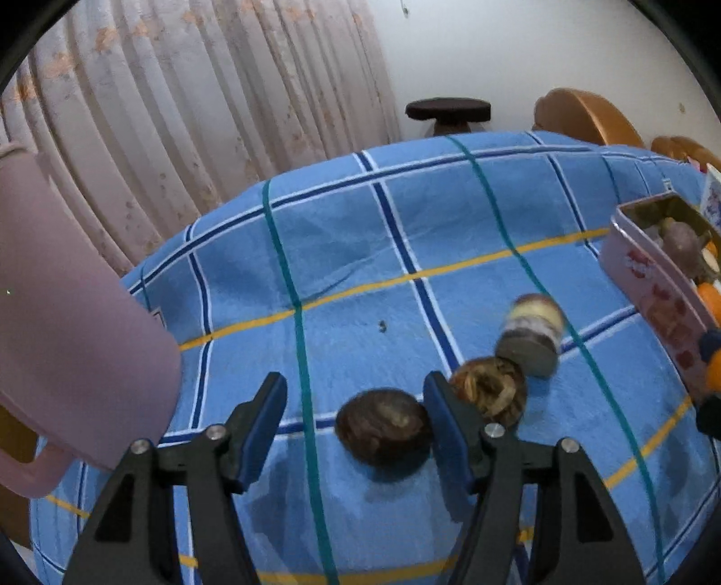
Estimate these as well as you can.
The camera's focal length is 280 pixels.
Between pixel (138, 376) and the dark brown round fruit at pixel (382, 427), the one that comes first in depth is the dark brown round fruit at pixel (382, 427).
Between pixel (415, 449) and pixel (472, 242), the one that comes first in depth is pixel (415, 449).
Between pixel (357, 226) and pixel (476, 301), the one that comes first in depth is pixel (476, 301).
Between pixel (572, 311) and pixel (371, 467), the one that comes first in depth is pixel (371, 467).
The direct distance between the dark brown round fruit at pixel (382, 427) and pixel (357, 226) works out to 13.0 cm.
